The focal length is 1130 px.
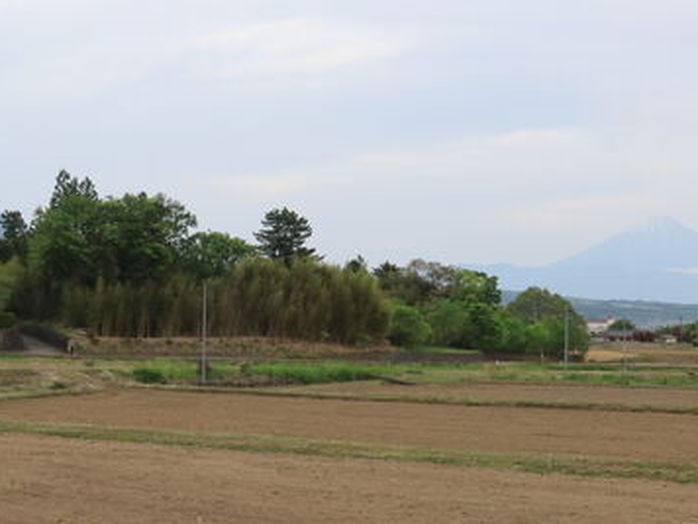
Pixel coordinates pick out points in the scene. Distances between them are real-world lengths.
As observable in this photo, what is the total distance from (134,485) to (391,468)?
4.29 metres

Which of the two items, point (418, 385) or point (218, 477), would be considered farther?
point (418, 385)

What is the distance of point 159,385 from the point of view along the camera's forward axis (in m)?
42.3

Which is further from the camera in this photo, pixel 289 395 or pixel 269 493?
pixel 289 395

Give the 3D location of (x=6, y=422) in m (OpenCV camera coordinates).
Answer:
(-6.89, 3.25, 22.13)

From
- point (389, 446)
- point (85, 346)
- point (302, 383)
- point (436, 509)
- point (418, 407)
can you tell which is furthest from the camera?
point (85, 346)

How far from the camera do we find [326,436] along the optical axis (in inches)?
942

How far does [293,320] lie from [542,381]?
2838 cm

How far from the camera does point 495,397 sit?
39.3 m

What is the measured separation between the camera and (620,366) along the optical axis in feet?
262

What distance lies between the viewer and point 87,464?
52.5 feet

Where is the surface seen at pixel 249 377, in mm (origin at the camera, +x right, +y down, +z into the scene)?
(-4253, 4979, 48112)

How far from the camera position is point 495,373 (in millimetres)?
59030

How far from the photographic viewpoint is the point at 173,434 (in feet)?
66.7

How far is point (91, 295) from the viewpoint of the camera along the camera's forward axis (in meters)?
76.1

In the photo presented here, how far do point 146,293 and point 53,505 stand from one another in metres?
64.2

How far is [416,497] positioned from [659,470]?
4821 millimetres

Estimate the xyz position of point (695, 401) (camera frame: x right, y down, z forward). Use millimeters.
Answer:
(11739, 4767, 39549)

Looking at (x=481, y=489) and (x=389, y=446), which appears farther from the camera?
(x=389, y=446)

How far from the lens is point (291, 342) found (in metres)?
76.9

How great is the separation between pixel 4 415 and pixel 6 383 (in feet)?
39.4

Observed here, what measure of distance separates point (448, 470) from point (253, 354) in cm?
5858

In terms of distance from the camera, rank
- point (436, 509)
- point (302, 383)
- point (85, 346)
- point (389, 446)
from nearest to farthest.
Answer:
point (436, 509) < point (389, 446) < point (302, 383) < point (85, 346)
